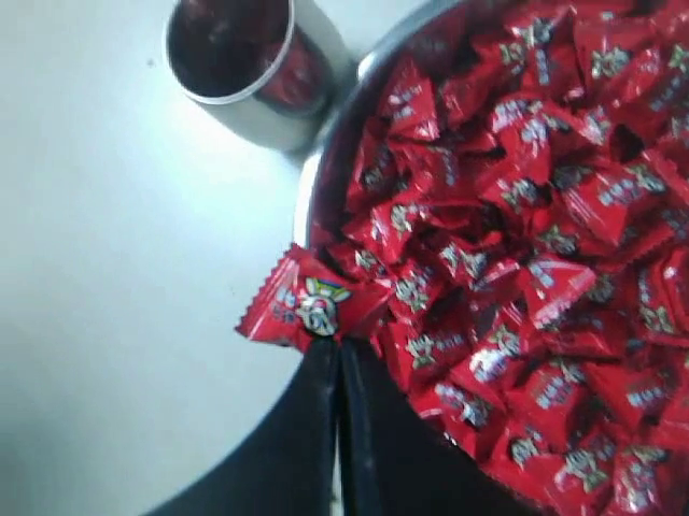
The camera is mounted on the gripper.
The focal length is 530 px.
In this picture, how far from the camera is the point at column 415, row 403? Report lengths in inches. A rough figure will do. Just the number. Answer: 9
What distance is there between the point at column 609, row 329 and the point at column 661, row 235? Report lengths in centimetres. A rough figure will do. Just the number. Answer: 4
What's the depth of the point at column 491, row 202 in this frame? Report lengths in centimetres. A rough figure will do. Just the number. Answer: 23
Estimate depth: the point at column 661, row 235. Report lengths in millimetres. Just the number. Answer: 203
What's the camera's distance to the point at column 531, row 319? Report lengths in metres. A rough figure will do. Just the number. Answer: 0.22
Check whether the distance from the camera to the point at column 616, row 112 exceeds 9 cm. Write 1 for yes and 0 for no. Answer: 1
